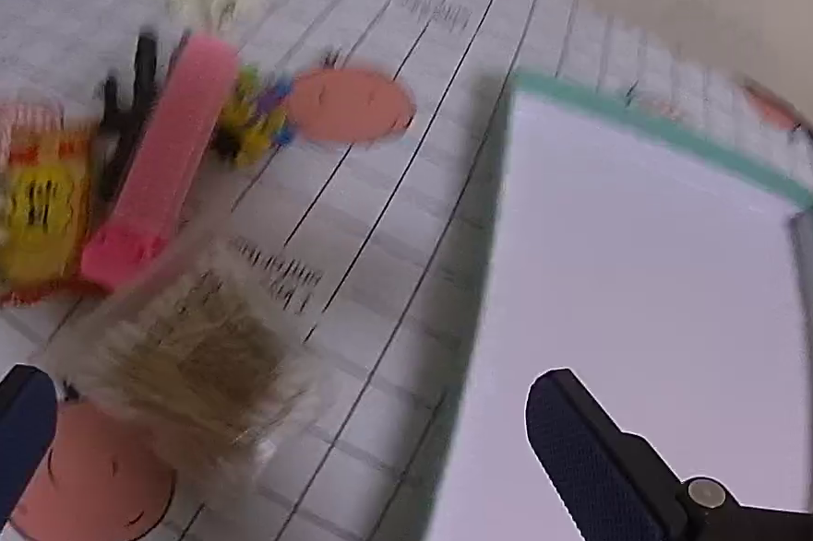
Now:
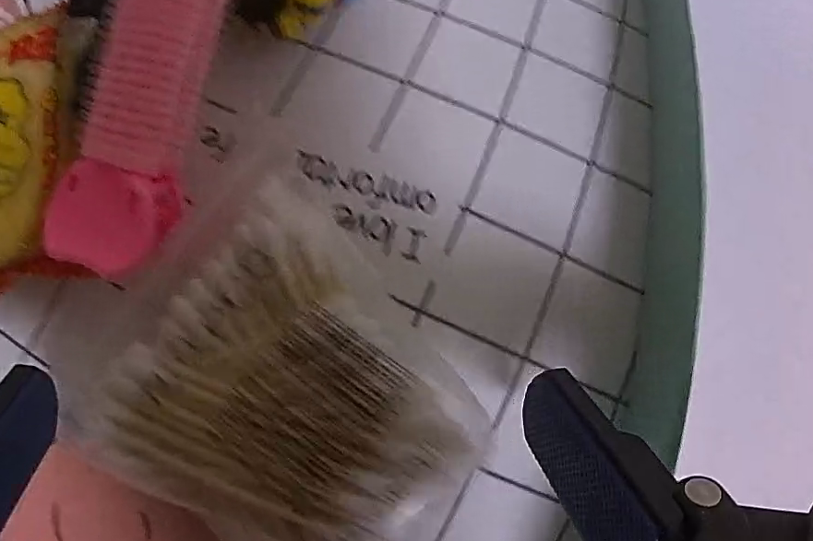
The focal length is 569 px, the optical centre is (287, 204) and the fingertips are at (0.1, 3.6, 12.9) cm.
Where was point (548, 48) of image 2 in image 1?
[413, 186]
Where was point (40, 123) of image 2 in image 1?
[78, 198]
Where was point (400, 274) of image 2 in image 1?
[294, 318]
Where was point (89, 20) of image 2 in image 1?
[112, 140]
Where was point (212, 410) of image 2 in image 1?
[171, 364]
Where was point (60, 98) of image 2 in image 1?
[91, 184]
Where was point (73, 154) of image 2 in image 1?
[101, 220]
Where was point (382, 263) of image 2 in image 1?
[283, 309]
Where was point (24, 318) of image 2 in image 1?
[51, 318]
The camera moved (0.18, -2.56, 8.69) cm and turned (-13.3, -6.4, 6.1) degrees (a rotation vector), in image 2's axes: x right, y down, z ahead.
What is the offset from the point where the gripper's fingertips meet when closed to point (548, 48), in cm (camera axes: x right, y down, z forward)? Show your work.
Same point in image 1: (413, 186)
Lens distortion: too large to triangulate
Depth by eye ≈ 15.7 cm
Right of the camera ≈ 8.0 cm
Down from the camera ≈ -4.8 cm
From the fingertips = (right, down, depth) - fingertips = (8.0, -4.8, 15.7) - (0.1, 3.6, 12.9) = (7.9, -8.4, 2.8) cm
Between the fingers? no
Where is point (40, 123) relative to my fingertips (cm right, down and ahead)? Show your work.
Same point in image 1: (78, 198)
Lens distortion: noticeable, but triangulation still works here
Without the rotation = (78, 198) rotated by (13.3, 6.4, -6.1) degrees = (137, 85)
Parallax in x = 137 - 40 = 97 px
Pixels from centre = 137 - 287 = -150 px
Depth = (focal length · move right - pixels from centre · move ahead) / parallax = (569 · 0.18 - (-150) · 8.69) / 97 = (102.42 - (-1303.5)) / 97 = 1405.92 / 97 = 14.5 cm
Right of the camera ≈ -6.8 cm
Down from the camera ≈ -2.2 cm
From the fingertips = (right, down, depth) - fingertips = (-6.8, -2.2, 14.5) - (0.1, 3.6, 12.9) = (-6.9, -5.8, 1.6) cm
Between the fingers? no
